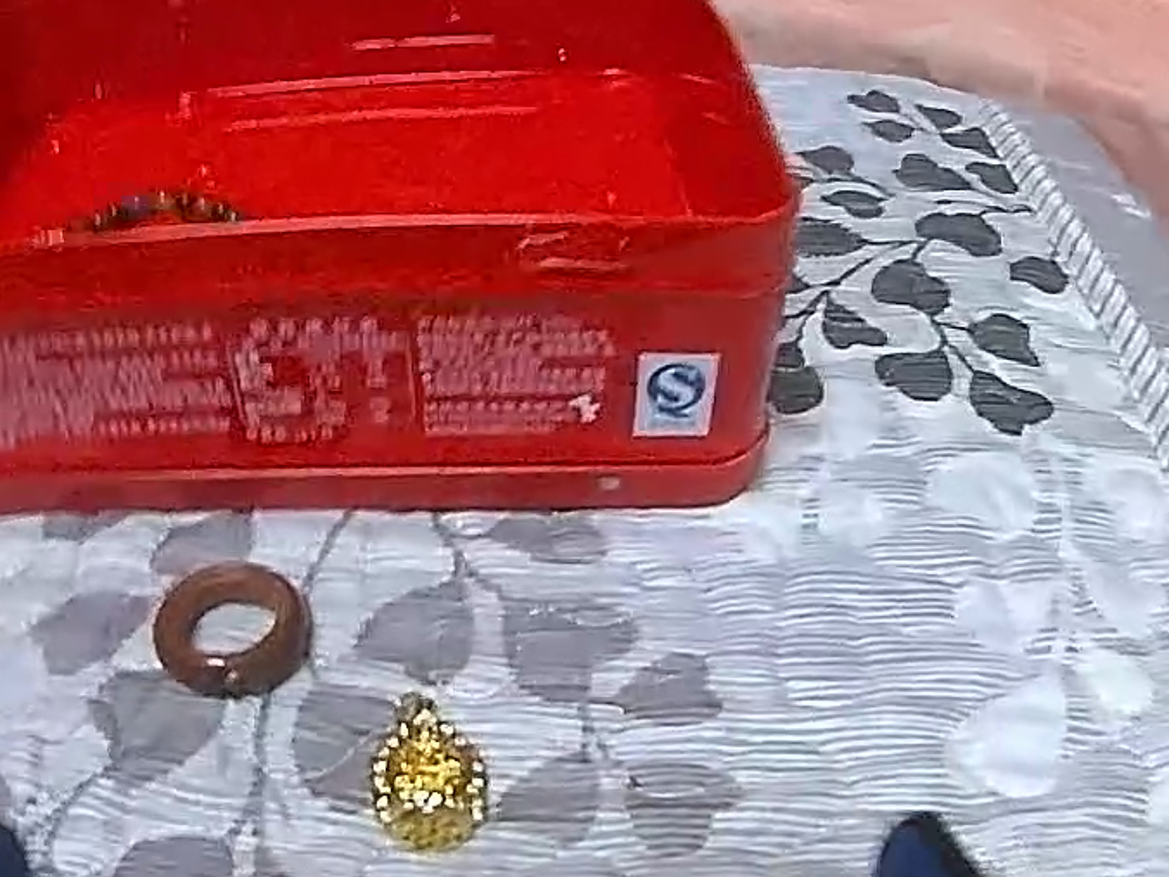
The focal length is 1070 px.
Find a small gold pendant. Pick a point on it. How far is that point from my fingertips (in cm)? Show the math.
Where the fingertips would meet: pixel (465, 836), depth ≈ 12.9 cm
Small gold pendant: pixel (429, 779), depth ≈ 17.6 cm
Ahead = object depth - fingertip depth = 17.6 - 12.9 = 4.7 cm
Right of the fingertips ≈ -0.6 cm
Down from the fingertips ≈ 0.3 cm
Total distance = √(ahead² + right² + down²) = √(4.7² + (-0.6)² + 0.3²) = 4.7 cm
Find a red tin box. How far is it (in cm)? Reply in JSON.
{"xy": [248, 393], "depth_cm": 19.9}
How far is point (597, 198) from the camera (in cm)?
31.0
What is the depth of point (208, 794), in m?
0.178
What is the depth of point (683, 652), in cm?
19.3
